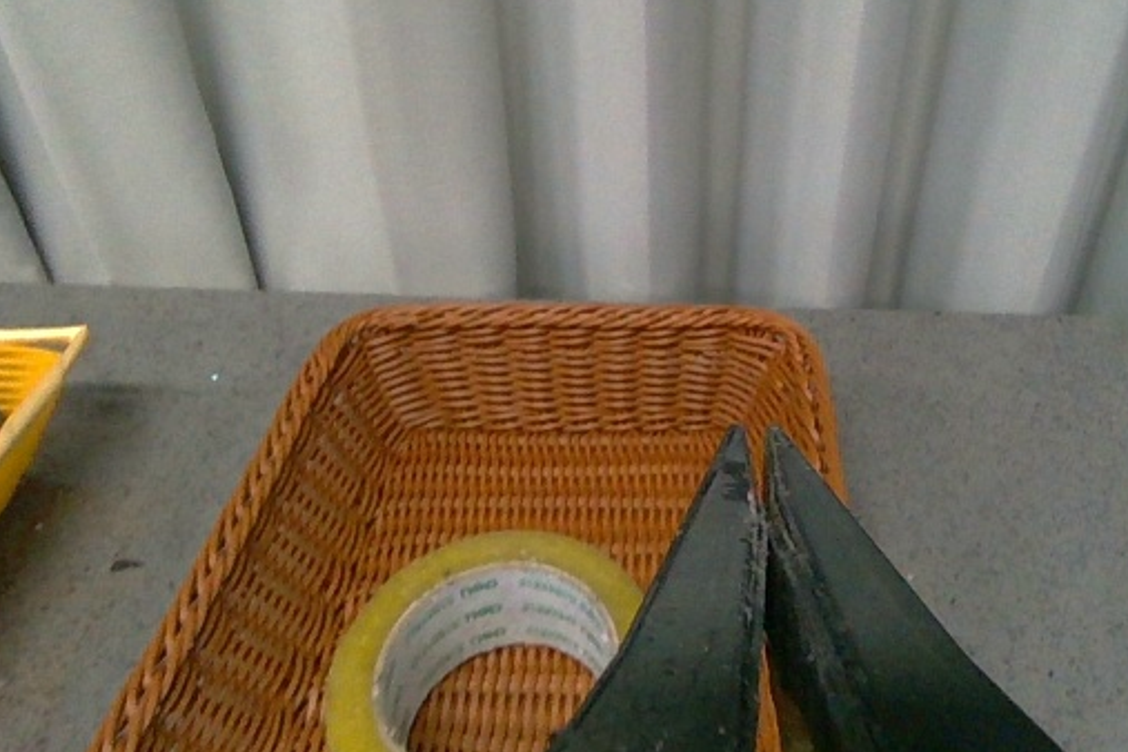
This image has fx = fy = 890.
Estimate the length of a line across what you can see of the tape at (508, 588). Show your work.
Real size ≈ 10.6 cm
Edge pixels: (325, 719), (611, 559)
Size in pixels = sqrt((611 - 325)^2 + (719 - 559)^2) = 328 px
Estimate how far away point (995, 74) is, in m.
0.51
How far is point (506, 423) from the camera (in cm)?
45.9
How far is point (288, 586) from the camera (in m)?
0.35
